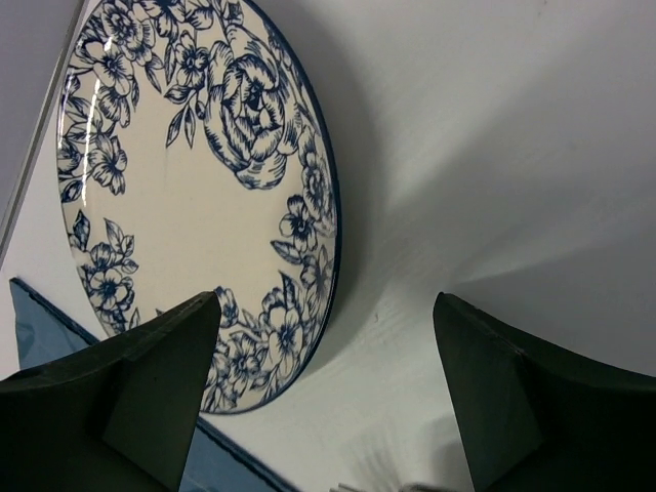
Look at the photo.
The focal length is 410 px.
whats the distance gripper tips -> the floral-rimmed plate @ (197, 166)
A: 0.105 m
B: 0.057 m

A

